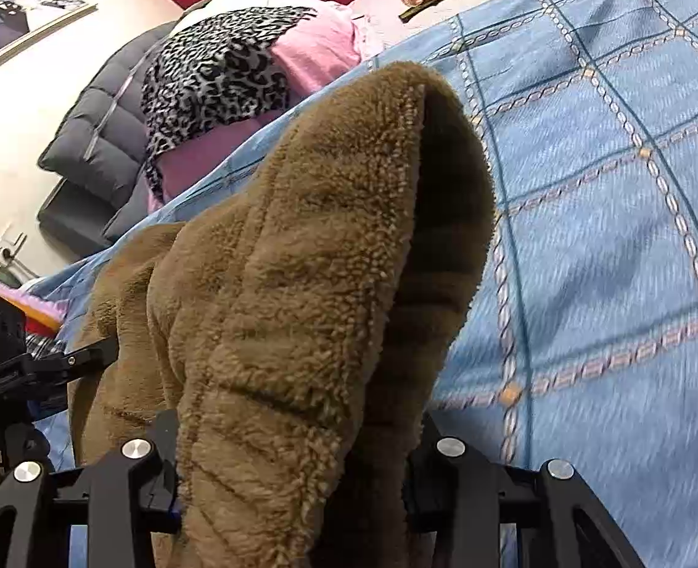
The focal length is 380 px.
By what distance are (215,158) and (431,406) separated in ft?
3.099

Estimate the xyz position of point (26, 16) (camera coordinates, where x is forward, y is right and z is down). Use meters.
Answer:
(1.138, -1.756, -1.568)

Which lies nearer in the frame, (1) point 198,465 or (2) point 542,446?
(1) point 198,465

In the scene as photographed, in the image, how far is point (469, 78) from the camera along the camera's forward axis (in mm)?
357

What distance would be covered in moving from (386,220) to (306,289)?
0.064 feet

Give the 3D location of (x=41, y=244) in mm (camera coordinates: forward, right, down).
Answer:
(1116, -1192, -154)

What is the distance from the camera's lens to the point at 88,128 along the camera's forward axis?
3.888ft

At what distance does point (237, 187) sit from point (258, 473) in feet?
1.803

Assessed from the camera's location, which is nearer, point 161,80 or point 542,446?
point 542,446

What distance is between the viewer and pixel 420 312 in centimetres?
9.2

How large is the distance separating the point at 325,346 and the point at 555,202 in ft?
0.786

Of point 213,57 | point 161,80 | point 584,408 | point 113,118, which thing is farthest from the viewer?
point 113,118

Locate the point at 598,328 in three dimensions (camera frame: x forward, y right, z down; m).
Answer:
(0.178, 0.141, 0.024)

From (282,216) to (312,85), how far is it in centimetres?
90.3

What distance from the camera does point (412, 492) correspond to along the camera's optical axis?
0.246 ft

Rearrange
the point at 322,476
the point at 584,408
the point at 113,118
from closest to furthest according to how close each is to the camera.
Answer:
the point at 322,476 → the point at 584,408 → the point at 113,118

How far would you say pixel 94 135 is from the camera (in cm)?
120.7

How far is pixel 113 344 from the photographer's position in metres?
0.219

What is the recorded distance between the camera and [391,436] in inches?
3.14

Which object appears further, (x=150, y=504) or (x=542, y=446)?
(x=542, y=446)

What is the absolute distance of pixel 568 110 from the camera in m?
0.263

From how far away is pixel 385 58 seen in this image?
459 mm
